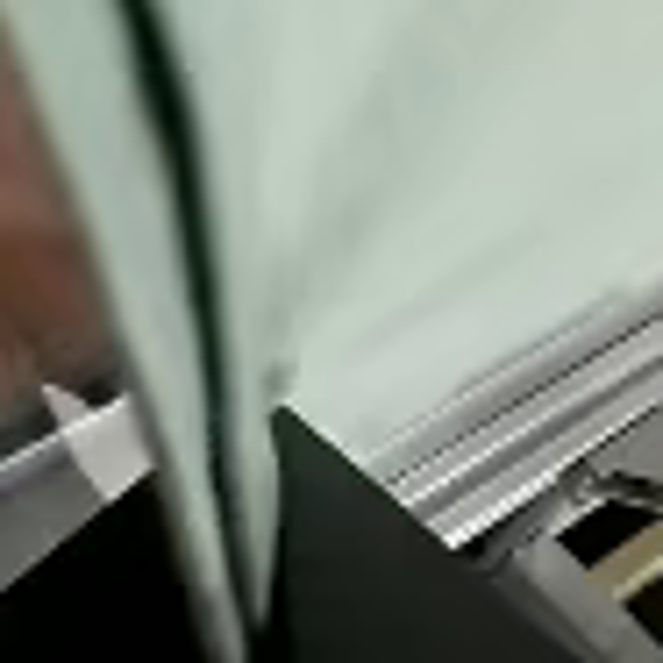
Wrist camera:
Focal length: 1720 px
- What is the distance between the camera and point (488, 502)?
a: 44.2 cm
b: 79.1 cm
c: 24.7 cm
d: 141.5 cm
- a: 44.2 cm
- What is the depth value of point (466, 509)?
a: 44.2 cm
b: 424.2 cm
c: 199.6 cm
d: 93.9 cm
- a: 44.2 cm
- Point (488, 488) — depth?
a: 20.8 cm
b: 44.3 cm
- b: 44.3 cm
